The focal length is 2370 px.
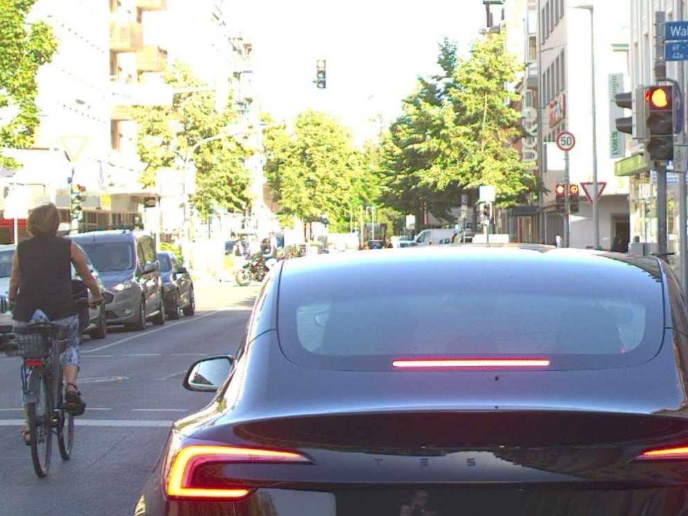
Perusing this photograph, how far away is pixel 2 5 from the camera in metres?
45.1

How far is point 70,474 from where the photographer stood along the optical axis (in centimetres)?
1500

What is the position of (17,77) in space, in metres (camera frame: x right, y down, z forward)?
(-7.34, -4.04, 53.73)

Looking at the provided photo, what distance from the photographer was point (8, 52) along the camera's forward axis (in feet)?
148

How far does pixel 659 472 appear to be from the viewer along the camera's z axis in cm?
563

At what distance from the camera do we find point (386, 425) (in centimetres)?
586

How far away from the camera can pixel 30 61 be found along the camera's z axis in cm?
5246

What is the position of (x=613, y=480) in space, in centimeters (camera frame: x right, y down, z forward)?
(66, 54, 580)

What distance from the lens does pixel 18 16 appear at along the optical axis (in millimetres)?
54077

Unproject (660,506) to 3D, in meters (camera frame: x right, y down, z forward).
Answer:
(0.76, 0.60, 5.68)

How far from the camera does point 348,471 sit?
5.74 m

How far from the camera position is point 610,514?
573cm
